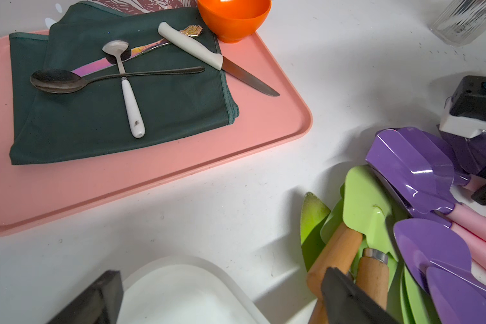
Describe the move, relative to the hand, that would put the fingertips at the orange bowl located at [233, 2].
1.9 cm to the right, then 13.9 cm up, then 35.9 cm forward.
Describe the move, relative to the hand, that would put the fingertips at the knife located at [184, 42].
5.5 cm to the left, then 8.4 cm up, then 29.0 cm forward.
Looking at the image, does the pink tray located at [13, 198] sit to the right of the end effector?
No.
Does the TCP fall short of the pink tray located at [13, 198] after 20 cm along its heading?
No.
